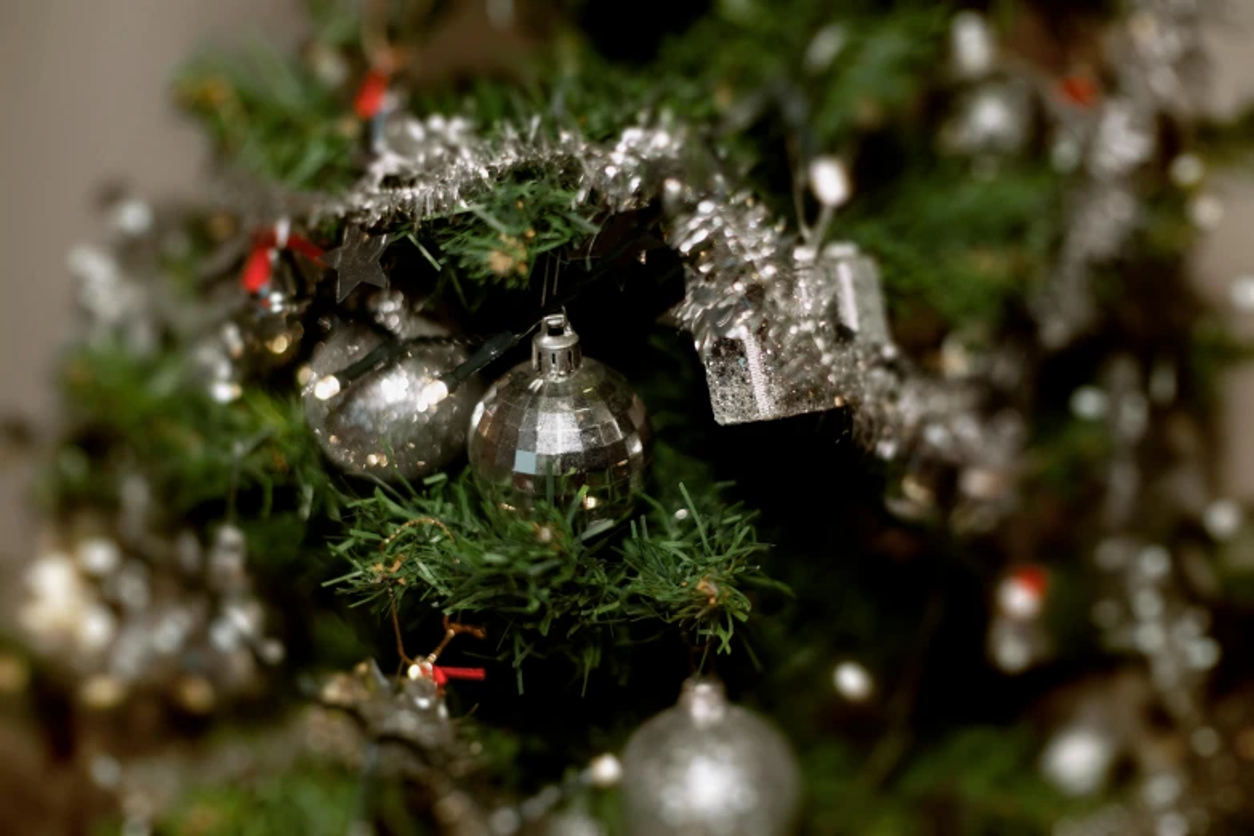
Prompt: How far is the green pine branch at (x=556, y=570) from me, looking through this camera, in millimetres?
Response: Around 393 millimetres

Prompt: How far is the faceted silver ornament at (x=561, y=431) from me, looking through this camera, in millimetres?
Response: Around 406 millimetres

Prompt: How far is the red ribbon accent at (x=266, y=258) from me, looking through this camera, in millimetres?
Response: Around 471 millimetres

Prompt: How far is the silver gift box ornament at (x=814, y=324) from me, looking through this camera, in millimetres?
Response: Around 418 millimetres

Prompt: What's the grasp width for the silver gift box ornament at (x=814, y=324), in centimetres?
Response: Around 4.5 centimetres

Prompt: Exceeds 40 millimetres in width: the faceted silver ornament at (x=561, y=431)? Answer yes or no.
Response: Yes

